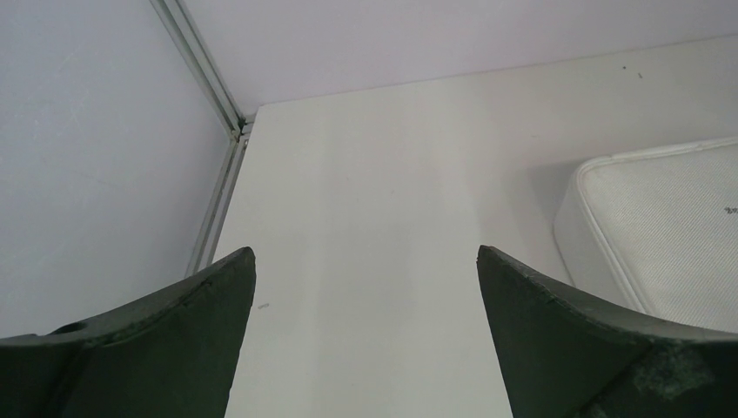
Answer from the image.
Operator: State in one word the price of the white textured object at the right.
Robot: Unknown
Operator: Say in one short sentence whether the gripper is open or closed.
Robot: The gripper is open.
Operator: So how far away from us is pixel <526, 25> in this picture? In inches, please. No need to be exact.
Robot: 23 inches
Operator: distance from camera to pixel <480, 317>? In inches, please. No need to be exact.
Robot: 15 inches
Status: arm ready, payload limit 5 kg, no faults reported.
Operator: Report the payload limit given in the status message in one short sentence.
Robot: The payload limit is 5 kg.
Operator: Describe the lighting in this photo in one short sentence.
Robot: The lighting is rather dim and soft.
